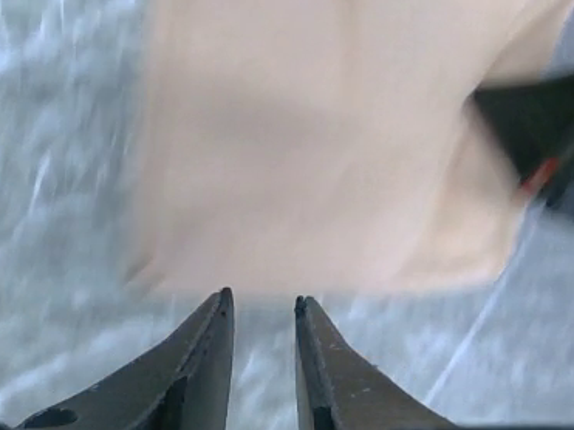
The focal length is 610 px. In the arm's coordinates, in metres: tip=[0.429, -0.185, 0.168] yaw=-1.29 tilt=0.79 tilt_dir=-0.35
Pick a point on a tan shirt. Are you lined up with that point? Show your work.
Tan shirt: pixel (321, 93)
Going straight down, the gripper lands at: (107, 195)
Error right in the picture ≈ 0.111 m
Error up in the picture ≈ 0.045 m
Picture right, in the arm's axes = (cos(yaw), sin(yaw)) = (cos(-1.29), sin(-1.29)) = (0.277, -0.961)
Picture up, in the arm's axes = (-sin(yaw), cos(yaw)) = (0.961, 0.277)
Move = error right × picture right + error up × picture up = 0.111 × (0.277, -0.961) + 0.045 × (0.961, 0.277) = (0.074, -0.094) m
Goal = tip + move = (0.429, -0.185) + (0.074, -0.094) = (0.503, -0.279) m
Distance to move = √(0.074² + (-0.094)²) = 0.120 m
Lined up (within 0.02 m)? 0.120 ≥ 0.02, so no
